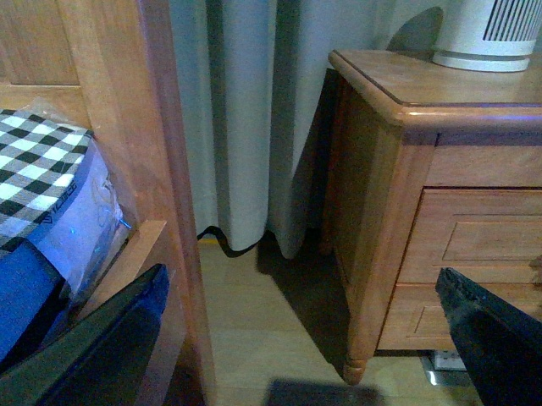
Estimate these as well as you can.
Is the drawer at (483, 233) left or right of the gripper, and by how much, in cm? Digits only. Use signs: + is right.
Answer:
+25.0
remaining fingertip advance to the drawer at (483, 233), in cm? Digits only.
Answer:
26.0
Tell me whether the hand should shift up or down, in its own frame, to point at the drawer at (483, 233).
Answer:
down
